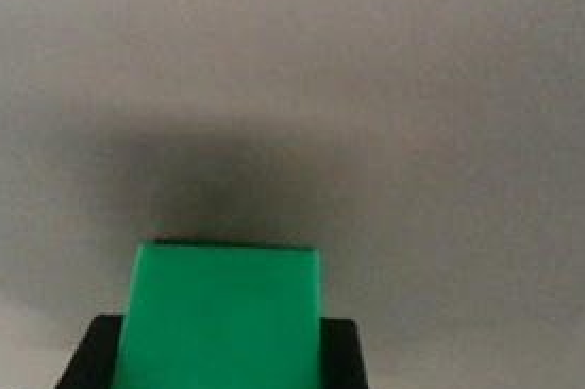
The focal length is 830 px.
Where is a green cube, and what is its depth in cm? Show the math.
Pixel: (218, 377)
Edges: (111, 380), (320, 380)
Apparent span = 320 − 111 = 209 px
Physical span ≈ 3.4 cm
Distance = focal length × physical span / apparent span = 830 × 3.4 / 209 = 13.5 cm
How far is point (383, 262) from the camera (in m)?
0.16
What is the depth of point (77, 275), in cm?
16.8
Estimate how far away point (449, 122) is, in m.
0.14
